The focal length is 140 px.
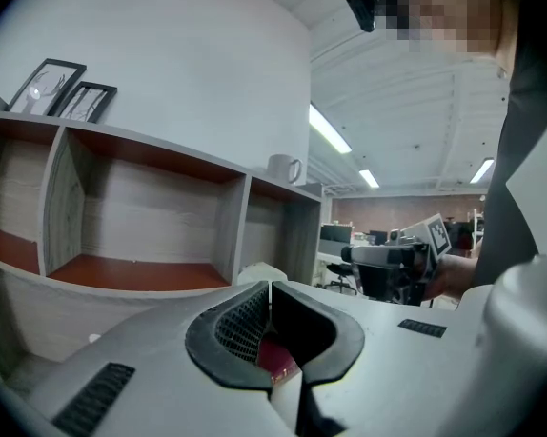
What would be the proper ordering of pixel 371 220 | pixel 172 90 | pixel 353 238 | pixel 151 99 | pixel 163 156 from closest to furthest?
pixel 163 156, pixel 151 99, pixel 172 90, pixel 353 238, pixel 371 220

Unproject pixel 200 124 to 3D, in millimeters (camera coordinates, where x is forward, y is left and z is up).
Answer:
(298, 183, 239)

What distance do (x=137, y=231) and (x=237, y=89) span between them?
48.5 cm

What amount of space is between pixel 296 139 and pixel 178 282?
1.972 feet

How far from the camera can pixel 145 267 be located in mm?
217

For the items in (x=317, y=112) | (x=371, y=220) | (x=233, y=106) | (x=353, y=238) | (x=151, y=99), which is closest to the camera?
(x=151, y=99)

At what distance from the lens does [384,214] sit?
386.8 centimetres

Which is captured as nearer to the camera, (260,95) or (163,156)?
(163,156)

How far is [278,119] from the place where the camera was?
0.468 metres

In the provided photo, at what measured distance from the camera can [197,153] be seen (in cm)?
19.0

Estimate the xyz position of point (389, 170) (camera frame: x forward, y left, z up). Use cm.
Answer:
(310.9, -303.9, 120.5)

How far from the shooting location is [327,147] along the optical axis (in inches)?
105.19

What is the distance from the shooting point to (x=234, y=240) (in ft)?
0.819

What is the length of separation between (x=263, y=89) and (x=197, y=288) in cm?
62.5

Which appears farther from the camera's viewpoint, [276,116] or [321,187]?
[276,116]

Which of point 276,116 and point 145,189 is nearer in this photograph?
point 145,189

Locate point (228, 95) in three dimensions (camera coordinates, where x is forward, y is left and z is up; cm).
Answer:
(33.4, 13.2, 36.6)

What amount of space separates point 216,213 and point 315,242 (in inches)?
11.25

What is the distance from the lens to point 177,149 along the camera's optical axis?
16.9 centimetres

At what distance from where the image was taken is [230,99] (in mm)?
340

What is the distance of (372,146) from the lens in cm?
233.7

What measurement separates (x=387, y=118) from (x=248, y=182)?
2598 mm

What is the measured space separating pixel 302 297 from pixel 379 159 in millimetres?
3814
